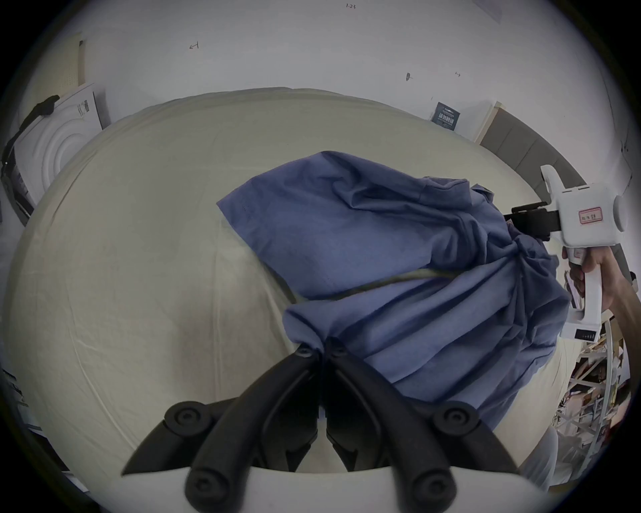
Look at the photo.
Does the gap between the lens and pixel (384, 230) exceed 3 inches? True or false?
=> True
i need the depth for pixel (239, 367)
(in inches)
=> 3 inches
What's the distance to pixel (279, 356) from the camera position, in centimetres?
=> 10 centimetres
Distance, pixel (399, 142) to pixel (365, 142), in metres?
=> 0.09 metres
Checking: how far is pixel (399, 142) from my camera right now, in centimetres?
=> 30 centimetres
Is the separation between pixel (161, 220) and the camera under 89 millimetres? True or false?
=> False
